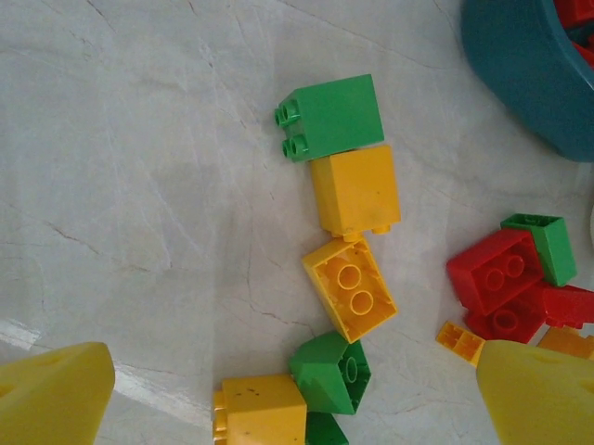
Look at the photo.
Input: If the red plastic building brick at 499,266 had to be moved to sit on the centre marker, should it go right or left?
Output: left
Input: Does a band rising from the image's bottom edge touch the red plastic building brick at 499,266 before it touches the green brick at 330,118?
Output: yes
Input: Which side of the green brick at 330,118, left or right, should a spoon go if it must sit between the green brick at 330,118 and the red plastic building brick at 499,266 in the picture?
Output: right
